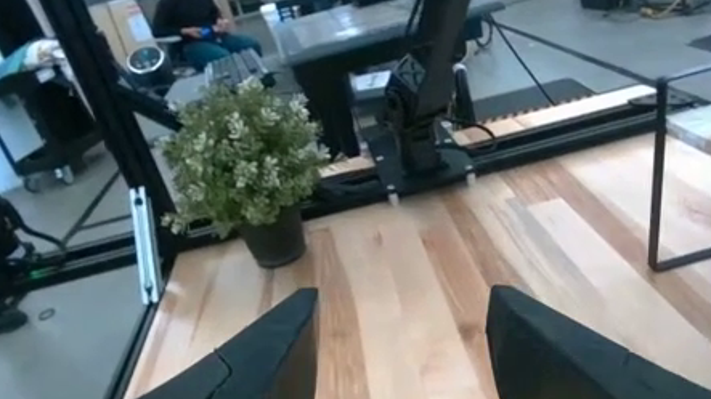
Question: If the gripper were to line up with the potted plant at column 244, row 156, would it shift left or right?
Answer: Aligning the TCP with the potted plant at column 244, row 156 requires a shift to the left.

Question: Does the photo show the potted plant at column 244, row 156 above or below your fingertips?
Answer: The potted plant at column 244, row 156 appears above the fingertips in the photo.

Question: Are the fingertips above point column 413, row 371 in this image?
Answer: Yes.

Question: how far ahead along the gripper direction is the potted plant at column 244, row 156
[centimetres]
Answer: The approach depth from the fingertips to the potted plant at column 244, row 156 is about 41.3 cm.

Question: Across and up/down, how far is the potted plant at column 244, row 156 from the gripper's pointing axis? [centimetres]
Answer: Aligning the claw with the potted plant at column 244, row 156 in gripper coordinates takes 12.2 cm to the left and 6.7 cm down.

